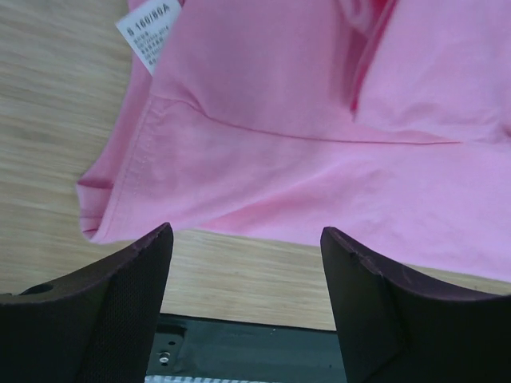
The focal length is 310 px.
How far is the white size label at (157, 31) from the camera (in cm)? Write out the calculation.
Real span ~ 2.7 cm
Endpoints: (133, 49), (177, 17)
Apparent span = sqrt((177 - 133)**2 + (49 - 17)**2) = 54 px
Depth = focal length * real span / apparent span = 310 * 2.7 / 54 = 15.5 cm
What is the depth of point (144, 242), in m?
0.12
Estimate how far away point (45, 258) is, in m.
0.23
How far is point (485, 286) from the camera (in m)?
0.31
